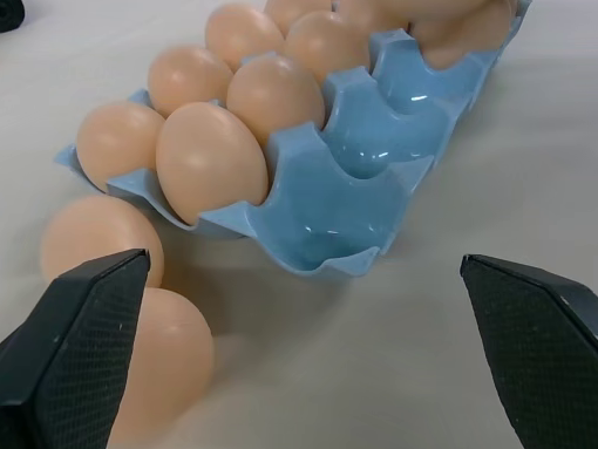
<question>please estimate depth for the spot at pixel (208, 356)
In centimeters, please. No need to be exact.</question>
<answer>13</answer>
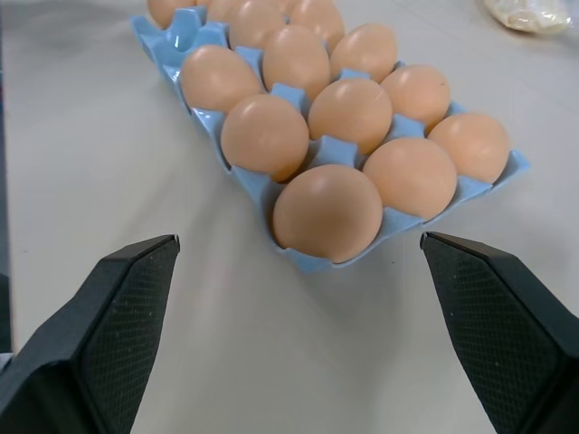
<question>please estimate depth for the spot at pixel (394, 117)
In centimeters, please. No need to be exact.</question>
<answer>18</answer>
